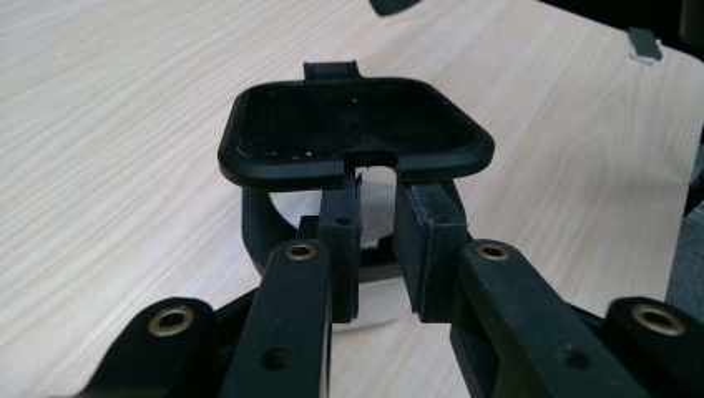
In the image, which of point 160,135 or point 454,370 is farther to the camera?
point 160,135

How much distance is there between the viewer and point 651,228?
222 millimetres

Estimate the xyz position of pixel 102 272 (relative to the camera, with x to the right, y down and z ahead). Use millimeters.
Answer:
(-131, 39, 188)

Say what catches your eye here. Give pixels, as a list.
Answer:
- white container (374, 218)

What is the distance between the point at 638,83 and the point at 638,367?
0.34 m

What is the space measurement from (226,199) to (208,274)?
0.156 feet

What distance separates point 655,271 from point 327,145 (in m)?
0.22

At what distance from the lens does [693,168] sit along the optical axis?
252 millimetres

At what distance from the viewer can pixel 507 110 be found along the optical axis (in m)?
0.27

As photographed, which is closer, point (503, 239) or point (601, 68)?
point (503, 239)

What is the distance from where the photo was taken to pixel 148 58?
11.31 inches

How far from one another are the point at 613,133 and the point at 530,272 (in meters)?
0.26

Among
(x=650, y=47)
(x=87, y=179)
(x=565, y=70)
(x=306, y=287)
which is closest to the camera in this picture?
(x=306, y=287)

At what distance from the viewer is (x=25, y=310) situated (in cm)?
17.5

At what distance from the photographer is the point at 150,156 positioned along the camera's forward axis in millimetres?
232

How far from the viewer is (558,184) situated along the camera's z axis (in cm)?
23.7

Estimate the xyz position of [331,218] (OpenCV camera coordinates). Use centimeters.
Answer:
(-0.5, 0.4, 8.0)

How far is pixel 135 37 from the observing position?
11.88 inches
